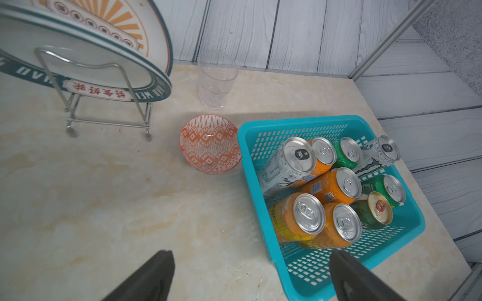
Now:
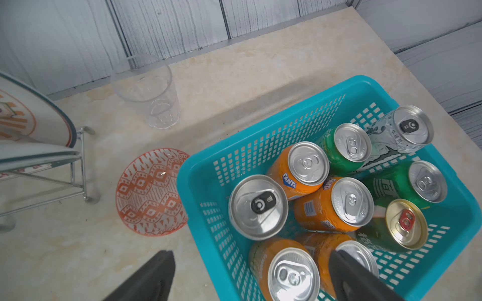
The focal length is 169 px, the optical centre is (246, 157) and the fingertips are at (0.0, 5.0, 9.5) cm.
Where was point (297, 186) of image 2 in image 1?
[316, 163]
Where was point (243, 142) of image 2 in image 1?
[282, 127]
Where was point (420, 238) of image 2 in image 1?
[387, 220]
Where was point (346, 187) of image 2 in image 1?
[345, 173]
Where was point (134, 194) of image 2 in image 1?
[187, 142]
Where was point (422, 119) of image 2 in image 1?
[394, 146]
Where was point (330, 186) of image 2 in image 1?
[335, 170]
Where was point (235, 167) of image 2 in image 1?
[271, 144]
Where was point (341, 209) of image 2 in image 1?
[341, 185]
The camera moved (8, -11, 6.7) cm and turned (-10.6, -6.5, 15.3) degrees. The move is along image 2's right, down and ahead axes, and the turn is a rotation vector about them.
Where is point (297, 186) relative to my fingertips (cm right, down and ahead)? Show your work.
Match in image 1: (316, 163)
Lens distortion: small
Without the rotation = (316, 163) rotated by (10.6, 6.5, -15.3) degrees = (336, 108)
Disparity in y = 108 - 186 = -78 px
Pixels from centre = 108 - 157 = -49 px
Depth = (focal length * move down - pixels from centre * move ahead) / disparity = (169 * (-11) - (-49) * 6.7) / (-78) = (-1859 - (-328.3)) / (-78) = -1530.7 / (-78) = 19.6 cm
Right of the camera: about 6.0 cm
Down from the camera: about 3.1 cm
Offset = (right, down, depth) - fingertips = (6.0, 3.1, 19.6) - (0.0, 5.0, 9.5) = (6.0, -1.9, 10.1) cm
Is that point where the fingertips would close? no
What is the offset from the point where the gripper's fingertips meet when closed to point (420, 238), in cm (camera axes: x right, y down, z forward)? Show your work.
Match in image 1: (387, 220)
Lens distortion: small
Without the rotation = (387, 220) rotated by (10.6, 6.5, -15.3) degrees = (426, 147)
Disparity in y = 147 - 238 = -91 px
Pixels from centre = 147 - 157 = -10 px
Depth = (focal length * move down - pixels from centre * move ahead) / disparity = (169 * (-11) - (-10) * 6.7) / (-91) = (-1859 - (-67)) / (-91) = -1792 / (-91) = 19.7 cm
Right of the camera: about 20.5 cm
Down from the camera: about 8.8 cm
Offset = (right, down, depth) - fingertips = (20.5, 8.8, 19.7) - (0.0, 5.0, 9.5) = (20.5, 3.8, 10.2) cm
Is that point where the fingertips would close? no
